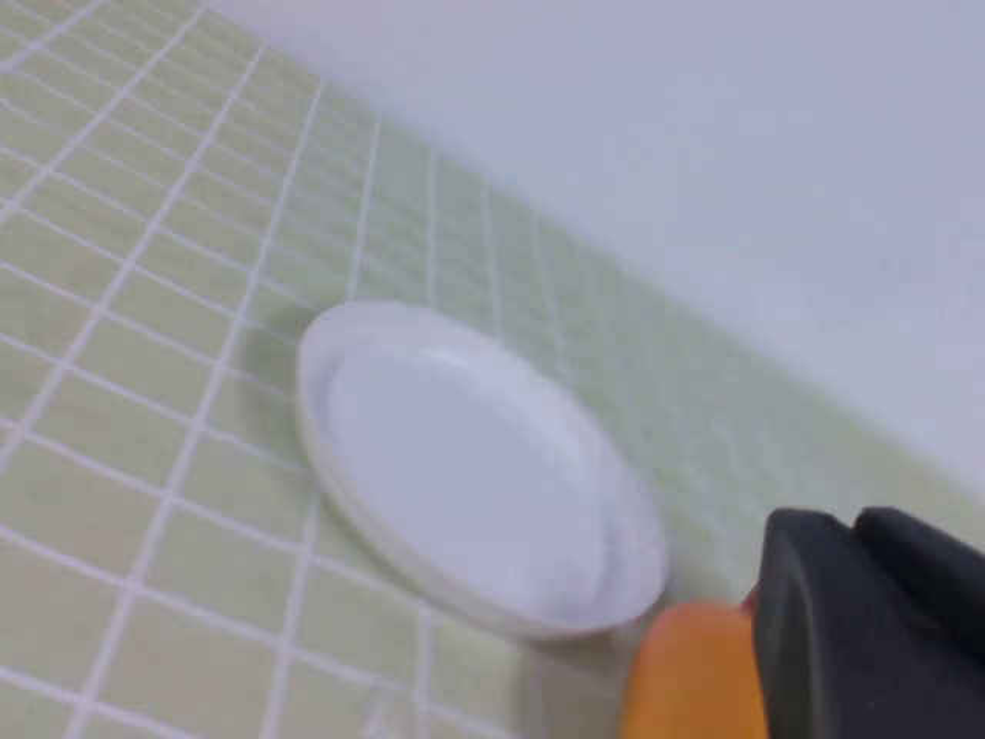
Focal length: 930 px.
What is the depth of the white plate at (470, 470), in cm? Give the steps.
True span ≈ 18.0 cm
Edge pixels: (312, 323), (629, 619)
Span in the image = sqrt((629 - 312)^2 + (619 - 323)^2) = 434 px
Depth = focal length * true span / span in the image = 930 * 18.0 / 434 = 38.6 cm
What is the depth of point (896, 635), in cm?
7.9
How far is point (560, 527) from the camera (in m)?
0.42
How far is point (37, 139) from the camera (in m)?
0.41
